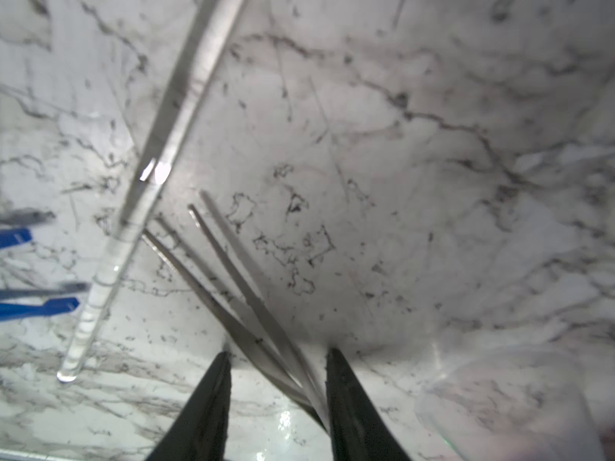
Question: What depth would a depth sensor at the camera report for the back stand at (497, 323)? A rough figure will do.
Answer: The camera can't see the back stand from here.

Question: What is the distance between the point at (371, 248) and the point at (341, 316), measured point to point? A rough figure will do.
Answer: About 0.03 m apart.

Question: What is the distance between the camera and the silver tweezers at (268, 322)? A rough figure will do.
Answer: 0.09 m.

